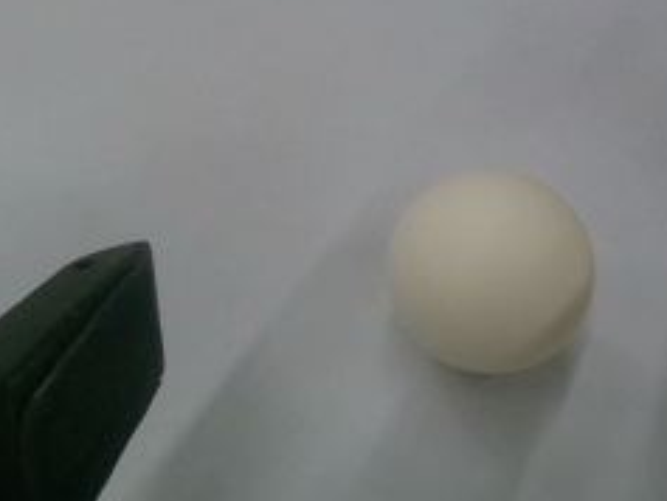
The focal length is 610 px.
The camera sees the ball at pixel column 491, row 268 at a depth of 4.1 in.
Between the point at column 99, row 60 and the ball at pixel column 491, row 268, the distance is 5.6 in.
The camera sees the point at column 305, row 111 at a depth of 7.0 in.
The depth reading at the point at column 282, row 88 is 7.2 in.
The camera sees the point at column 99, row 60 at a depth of 7.3 in.
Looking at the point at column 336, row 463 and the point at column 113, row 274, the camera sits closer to the point at column 113, row 274.
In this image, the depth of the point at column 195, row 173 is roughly 6.3 in.
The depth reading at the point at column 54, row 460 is 2.6 in.
